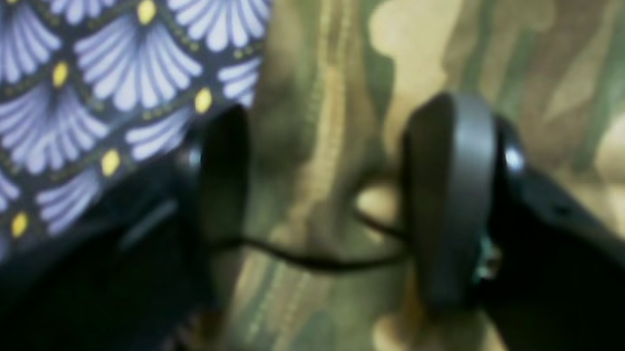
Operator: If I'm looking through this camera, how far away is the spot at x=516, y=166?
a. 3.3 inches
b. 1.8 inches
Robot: a.
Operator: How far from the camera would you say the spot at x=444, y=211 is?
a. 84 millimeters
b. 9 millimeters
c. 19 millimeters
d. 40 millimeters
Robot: a.
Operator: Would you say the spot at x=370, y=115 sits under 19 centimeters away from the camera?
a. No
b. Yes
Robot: b.
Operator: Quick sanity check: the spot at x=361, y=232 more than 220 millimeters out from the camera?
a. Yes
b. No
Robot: b.
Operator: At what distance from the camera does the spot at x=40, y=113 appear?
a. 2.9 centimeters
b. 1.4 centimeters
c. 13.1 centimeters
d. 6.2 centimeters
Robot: c.
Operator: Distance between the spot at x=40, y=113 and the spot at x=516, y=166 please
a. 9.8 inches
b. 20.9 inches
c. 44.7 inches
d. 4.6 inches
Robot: d.
